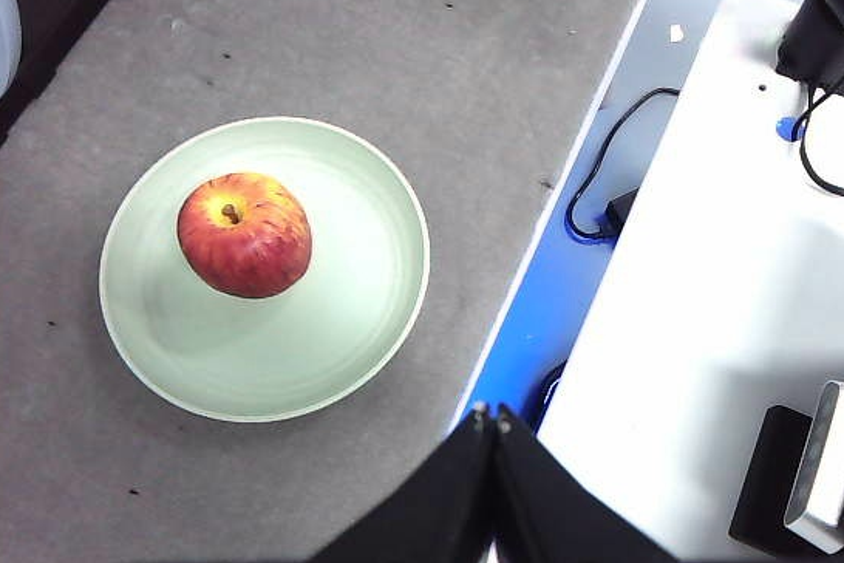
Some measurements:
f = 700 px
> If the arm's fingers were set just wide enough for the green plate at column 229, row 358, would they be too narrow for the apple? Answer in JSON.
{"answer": "no"}
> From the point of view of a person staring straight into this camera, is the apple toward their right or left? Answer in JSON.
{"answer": "right"}
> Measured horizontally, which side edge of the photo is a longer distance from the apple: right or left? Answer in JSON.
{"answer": "right"}
